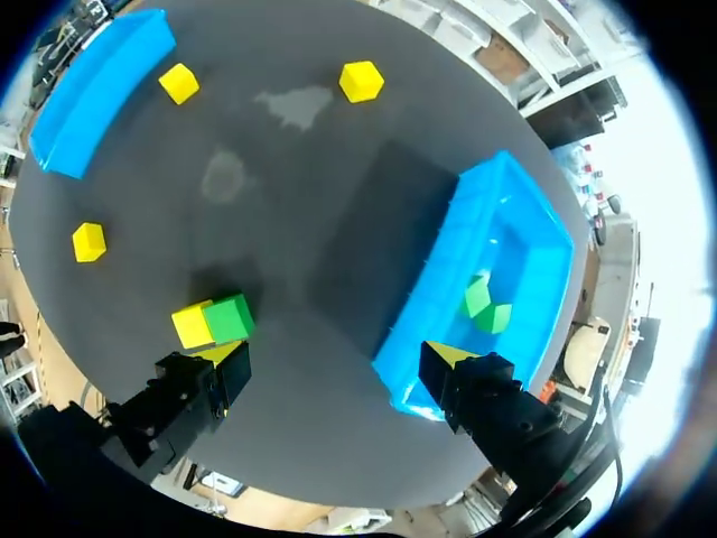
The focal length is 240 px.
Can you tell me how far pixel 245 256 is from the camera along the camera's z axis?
7.31 inches

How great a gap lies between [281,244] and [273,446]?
216 millimetres

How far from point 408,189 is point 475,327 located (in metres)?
0.166

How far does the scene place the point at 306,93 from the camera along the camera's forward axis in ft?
0.622

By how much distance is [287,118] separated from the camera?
0.188m

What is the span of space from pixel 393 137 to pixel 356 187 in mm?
69

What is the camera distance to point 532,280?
0.230 metres

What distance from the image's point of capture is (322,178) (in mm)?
196

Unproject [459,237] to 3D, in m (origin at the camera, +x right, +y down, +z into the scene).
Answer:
(0.094, -0.021, 0.178)

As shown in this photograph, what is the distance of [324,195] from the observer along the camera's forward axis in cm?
19.7

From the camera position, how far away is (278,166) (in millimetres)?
188

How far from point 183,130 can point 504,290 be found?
0.395 metres

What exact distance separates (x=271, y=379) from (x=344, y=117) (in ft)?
0.838

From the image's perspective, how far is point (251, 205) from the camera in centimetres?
18.5

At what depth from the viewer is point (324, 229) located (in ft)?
0.647

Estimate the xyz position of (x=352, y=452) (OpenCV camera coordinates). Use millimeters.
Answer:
(9, 218, 207)

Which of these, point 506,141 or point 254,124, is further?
point 506,141

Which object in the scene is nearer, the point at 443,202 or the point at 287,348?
the point at 287,348

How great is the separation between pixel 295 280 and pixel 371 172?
11.7cm

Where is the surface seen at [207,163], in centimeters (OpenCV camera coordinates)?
(-12.5, -9.0, 17.6)
